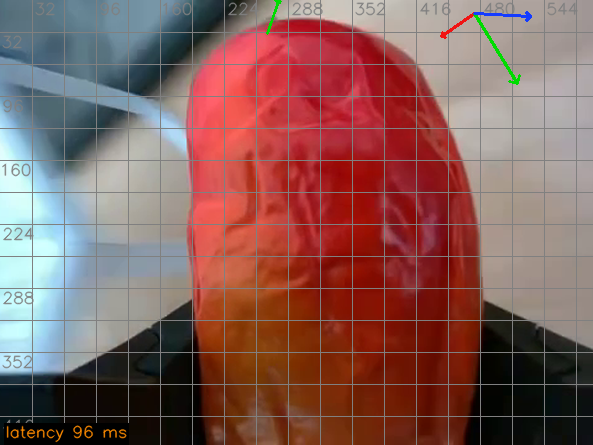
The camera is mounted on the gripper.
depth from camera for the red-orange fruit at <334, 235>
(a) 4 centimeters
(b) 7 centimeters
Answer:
b
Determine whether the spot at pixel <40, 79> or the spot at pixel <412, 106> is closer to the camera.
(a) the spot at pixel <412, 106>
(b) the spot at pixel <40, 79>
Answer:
a
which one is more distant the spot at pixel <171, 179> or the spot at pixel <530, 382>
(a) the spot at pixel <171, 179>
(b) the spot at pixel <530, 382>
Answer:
a
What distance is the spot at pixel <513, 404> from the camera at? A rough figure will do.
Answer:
7 centimeters.
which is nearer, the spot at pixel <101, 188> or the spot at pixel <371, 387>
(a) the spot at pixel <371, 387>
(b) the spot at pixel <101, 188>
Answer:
a
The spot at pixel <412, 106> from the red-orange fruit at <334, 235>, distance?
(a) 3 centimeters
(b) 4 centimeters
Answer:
a
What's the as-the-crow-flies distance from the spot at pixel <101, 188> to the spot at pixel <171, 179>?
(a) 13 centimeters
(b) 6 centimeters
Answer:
a
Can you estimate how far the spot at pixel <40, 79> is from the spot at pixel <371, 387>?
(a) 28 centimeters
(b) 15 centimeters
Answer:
a
